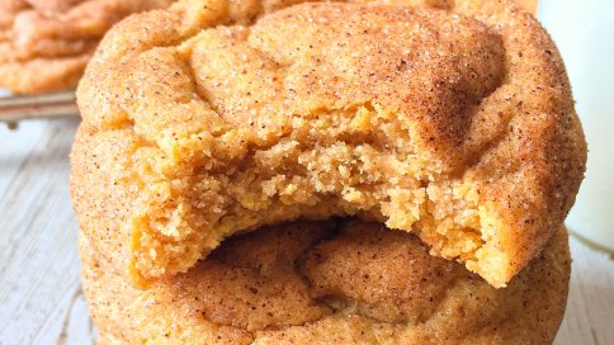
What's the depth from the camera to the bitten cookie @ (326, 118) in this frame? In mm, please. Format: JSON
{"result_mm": 197}
